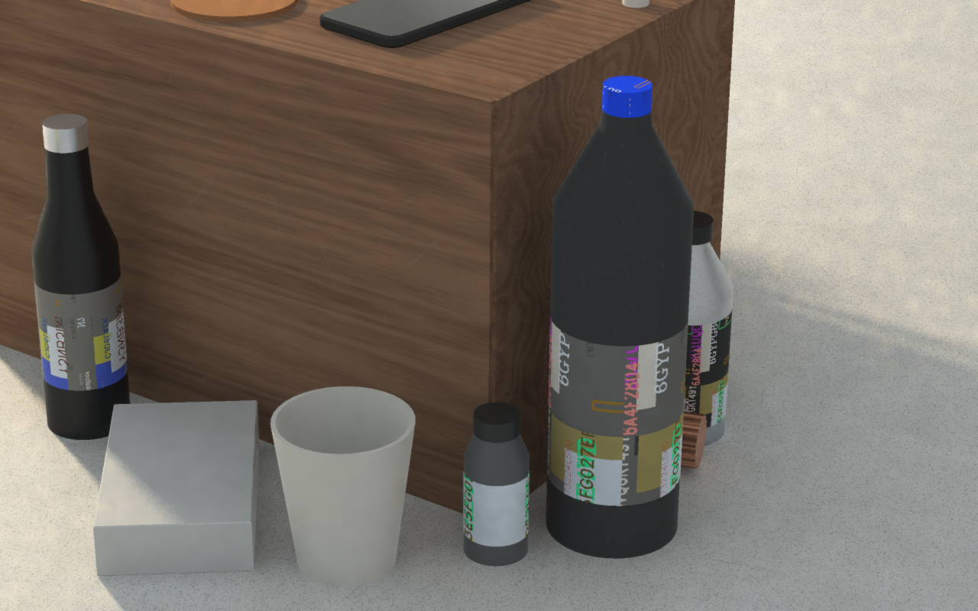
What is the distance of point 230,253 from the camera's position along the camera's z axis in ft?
4.963

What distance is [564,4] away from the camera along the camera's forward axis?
1.507 meters

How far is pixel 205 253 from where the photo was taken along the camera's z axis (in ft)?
5.009

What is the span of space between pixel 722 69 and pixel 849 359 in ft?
0.851

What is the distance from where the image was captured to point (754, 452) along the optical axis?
155.3 centimetres

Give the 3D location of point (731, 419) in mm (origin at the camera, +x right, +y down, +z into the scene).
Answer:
(177, 83, 1596)

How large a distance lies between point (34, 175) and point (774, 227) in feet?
2.153

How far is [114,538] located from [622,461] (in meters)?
0.326

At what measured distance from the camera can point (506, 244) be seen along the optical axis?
1388 millimetres

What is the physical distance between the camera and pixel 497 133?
1345 millimetres

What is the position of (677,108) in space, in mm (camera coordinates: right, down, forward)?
(132, -138, 1536)

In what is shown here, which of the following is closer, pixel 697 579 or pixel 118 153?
pixel 697 579

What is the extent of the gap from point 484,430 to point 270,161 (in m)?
0.238

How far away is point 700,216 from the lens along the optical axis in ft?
4.978

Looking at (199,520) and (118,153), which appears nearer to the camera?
(199,520)

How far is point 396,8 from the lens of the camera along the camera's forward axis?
1469 millimetres
